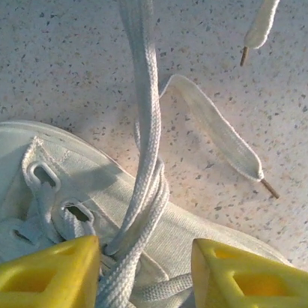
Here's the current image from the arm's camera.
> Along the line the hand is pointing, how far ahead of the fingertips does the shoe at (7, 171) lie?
~3.1 in
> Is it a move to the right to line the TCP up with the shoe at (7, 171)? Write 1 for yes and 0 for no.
0
